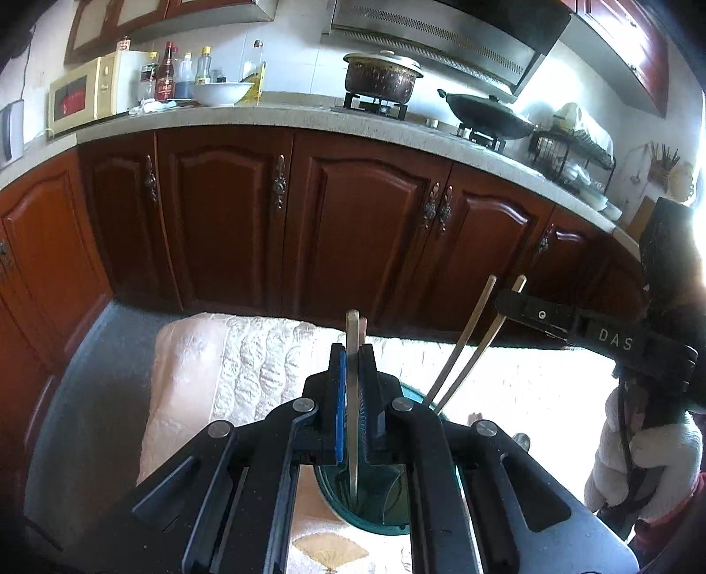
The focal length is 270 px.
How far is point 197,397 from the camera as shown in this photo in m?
0.255

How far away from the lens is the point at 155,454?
19.8cm

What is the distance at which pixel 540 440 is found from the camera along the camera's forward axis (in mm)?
293

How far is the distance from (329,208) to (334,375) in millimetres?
643

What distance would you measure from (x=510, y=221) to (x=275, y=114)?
0.715 meters

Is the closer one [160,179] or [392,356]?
[392,356]

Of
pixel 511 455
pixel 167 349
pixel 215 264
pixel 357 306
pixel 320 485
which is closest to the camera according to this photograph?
pixel 511 455

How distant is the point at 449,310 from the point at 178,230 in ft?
3.099

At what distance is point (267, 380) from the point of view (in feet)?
0.944

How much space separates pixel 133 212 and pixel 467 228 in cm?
104.2

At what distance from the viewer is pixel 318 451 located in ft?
0.219

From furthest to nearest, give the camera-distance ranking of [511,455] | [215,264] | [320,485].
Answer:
[215,264]
[320,485]
[511,455]

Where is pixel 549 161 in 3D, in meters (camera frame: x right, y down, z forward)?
(0.978, -0.618, 0.950)

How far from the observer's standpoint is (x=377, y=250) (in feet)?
2.543

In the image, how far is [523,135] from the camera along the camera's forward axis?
2.336ft

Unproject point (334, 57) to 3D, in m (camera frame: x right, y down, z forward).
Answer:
(-0.060, -0.952, 0.817)

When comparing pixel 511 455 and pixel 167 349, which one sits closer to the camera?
pixel 511 455

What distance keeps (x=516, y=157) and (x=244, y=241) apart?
1.301m

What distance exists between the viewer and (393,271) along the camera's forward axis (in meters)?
0.821

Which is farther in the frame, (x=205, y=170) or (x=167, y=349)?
(x=205, y=170)

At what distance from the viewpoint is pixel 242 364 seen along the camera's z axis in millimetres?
292

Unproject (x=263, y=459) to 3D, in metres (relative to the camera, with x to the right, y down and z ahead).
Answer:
(-0.022, 0.044, 0.057)

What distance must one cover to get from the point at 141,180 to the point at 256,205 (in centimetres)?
38.8
